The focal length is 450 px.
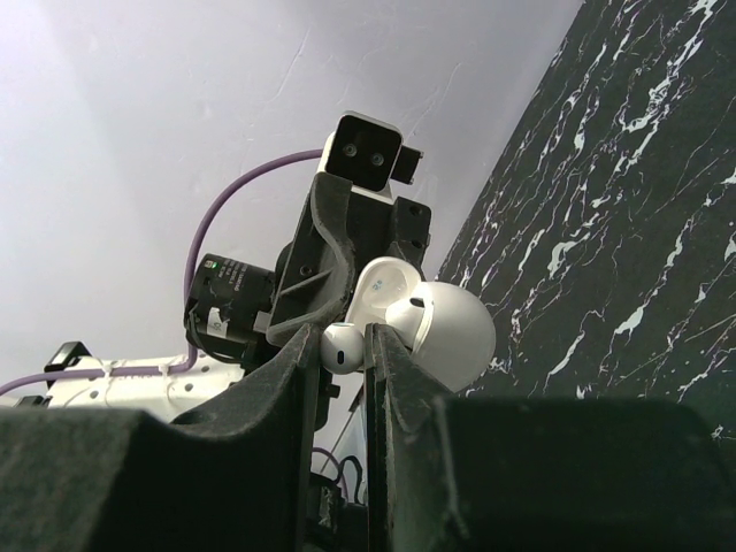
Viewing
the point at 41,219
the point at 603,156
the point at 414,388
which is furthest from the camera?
the point at 41,219

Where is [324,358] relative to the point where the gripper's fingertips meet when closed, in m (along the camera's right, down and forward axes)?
(-0.006, 0.008, -0.004)

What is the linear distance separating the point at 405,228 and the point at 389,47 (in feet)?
1.58

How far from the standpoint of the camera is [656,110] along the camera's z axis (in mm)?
398

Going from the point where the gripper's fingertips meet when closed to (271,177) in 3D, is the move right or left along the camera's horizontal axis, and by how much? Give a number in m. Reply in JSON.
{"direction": "left", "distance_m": 0.138}

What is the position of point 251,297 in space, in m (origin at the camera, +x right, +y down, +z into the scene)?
(-0.080, 0.012, 0.310)

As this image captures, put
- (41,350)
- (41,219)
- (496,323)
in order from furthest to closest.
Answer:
(41,350) > (41,219) > (496,323)

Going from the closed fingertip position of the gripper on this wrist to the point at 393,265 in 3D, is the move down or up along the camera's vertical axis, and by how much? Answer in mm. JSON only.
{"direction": "up", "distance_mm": 22}

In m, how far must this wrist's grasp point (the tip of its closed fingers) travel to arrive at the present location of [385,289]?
0.02

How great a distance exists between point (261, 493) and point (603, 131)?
1.666 ft

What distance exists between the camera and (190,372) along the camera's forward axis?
37.1cm

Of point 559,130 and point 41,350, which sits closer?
point 559,130

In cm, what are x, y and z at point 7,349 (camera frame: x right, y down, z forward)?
(-60.4, 11.5, 74.8)

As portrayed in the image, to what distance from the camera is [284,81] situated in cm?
63.2

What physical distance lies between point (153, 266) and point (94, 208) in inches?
4.63

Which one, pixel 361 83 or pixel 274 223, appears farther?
pixel 274 223

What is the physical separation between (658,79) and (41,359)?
94.9 cm

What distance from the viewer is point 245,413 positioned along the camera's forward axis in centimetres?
7.4

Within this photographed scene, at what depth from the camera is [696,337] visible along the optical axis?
0.29 metres

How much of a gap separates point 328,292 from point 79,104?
630mm

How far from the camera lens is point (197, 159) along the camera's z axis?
0.66 meters

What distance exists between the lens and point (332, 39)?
0.62 meters

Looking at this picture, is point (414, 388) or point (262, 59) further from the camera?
point (262, 59)

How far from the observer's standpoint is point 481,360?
151 millimetres

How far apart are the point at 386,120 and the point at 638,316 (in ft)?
1.49

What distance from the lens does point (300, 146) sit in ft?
2.19

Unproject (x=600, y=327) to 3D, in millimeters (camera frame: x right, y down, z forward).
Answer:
(189, 38, 366)
